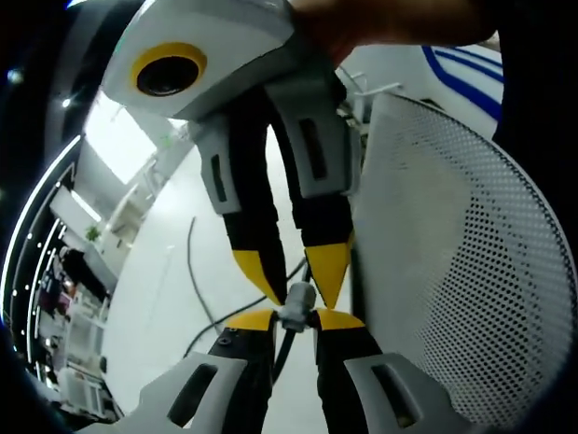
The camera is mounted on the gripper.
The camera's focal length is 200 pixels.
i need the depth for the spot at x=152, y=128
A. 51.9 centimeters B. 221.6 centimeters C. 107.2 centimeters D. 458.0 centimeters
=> B
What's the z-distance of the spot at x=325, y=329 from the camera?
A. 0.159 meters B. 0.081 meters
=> B
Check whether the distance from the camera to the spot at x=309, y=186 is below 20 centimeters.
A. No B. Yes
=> B
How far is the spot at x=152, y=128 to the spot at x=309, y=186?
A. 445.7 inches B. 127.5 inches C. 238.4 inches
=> B
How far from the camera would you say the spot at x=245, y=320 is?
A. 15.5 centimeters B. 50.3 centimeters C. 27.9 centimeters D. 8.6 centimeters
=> D
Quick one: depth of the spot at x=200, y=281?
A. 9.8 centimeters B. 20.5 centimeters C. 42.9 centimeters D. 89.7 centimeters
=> C
